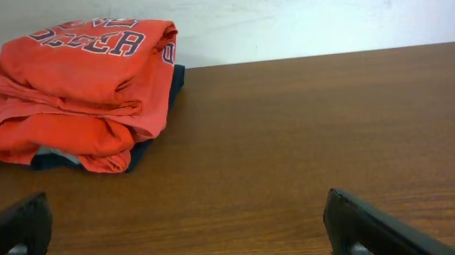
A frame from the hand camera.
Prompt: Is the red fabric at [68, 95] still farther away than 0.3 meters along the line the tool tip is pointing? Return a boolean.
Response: False

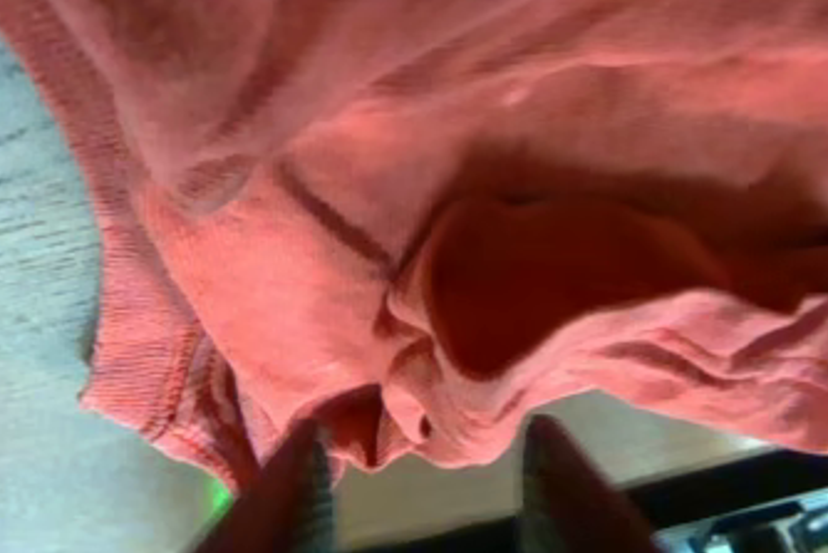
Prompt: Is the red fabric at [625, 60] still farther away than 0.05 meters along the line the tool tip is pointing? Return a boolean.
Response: False

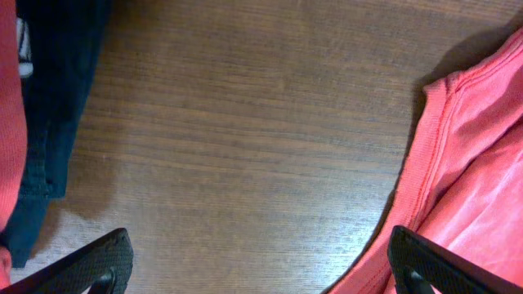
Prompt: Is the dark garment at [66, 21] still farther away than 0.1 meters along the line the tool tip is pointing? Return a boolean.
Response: False

